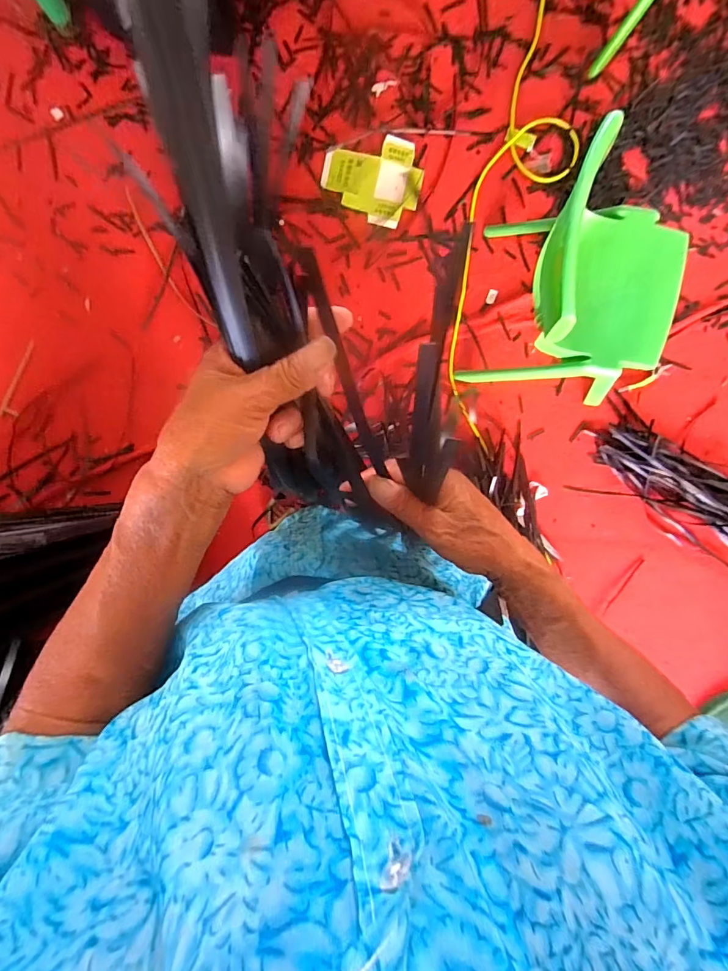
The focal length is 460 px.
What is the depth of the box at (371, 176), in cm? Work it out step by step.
Endpoints: (320, 180), (423, 180)
True size ≈ 25.4 cm
Size in pixels = 423 - 320 = 103 px
Distance from the camera = focal length · true size / size in pixels = 460 · 25.4 / 103 = 113.4 cm
